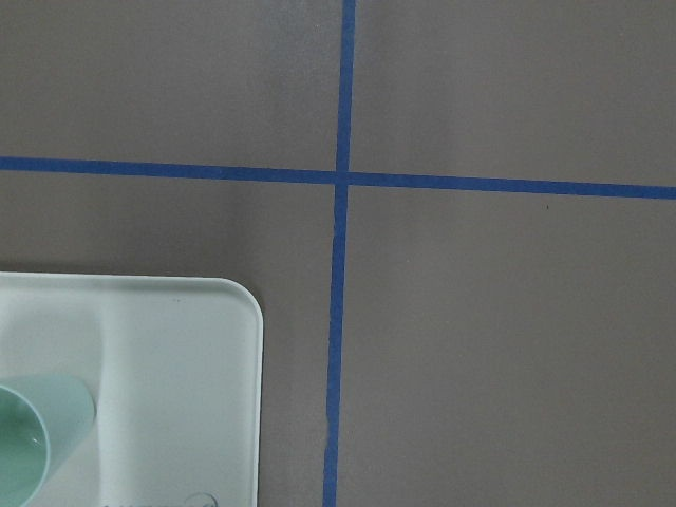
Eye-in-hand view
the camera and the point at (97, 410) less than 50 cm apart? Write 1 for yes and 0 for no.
1
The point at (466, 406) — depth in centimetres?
About 37.4 cm
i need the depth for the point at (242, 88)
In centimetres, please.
About 37.3 cm
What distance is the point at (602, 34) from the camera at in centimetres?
About 39.0 cm
